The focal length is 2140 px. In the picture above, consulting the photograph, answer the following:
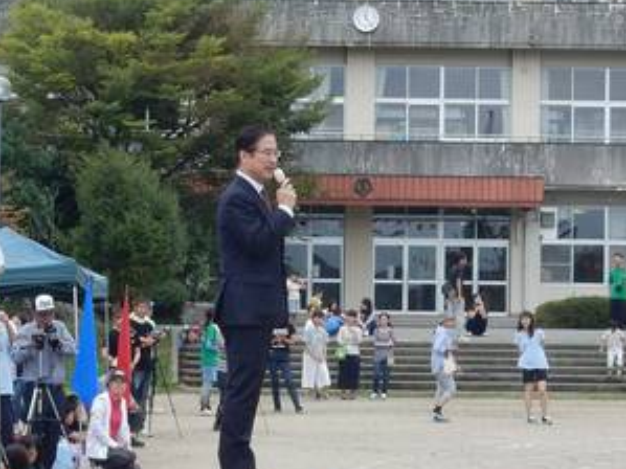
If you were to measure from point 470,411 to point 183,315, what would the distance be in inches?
608

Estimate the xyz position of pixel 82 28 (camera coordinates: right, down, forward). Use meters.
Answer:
(-5.90, -5.29, 54.44)

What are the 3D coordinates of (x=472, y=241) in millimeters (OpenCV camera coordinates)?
(4695, 214, 63599)

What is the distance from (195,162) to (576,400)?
51.0 ft

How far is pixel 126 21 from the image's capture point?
183 feet

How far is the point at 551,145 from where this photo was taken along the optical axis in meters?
62.3

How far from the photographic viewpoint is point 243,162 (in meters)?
11.9

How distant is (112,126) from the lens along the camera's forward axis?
5462 cm

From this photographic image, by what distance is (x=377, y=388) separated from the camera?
44766mm

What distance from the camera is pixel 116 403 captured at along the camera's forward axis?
77.2 feet

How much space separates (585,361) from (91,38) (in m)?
15.0

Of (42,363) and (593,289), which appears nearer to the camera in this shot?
(42,363)

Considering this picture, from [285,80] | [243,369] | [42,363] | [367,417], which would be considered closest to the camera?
[243,369]

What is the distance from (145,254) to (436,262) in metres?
18.3

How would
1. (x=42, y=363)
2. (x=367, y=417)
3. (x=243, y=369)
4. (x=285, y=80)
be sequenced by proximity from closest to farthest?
(x=243, y=369) < (x=42, y=363) < (x=367, y=417) < (x=285, y=80)

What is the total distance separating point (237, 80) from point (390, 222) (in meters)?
10.4

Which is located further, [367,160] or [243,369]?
[367,160]

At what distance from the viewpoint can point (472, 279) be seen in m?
63.4

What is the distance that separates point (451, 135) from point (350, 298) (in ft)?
18.6

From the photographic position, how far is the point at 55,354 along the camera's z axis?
23.8 metres

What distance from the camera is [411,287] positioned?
209 ft

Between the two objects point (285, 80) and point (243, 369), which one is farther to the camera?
point (285, 80)

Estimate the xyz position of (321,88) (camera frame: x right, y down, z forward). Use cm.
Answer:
(24, -424, 6237)
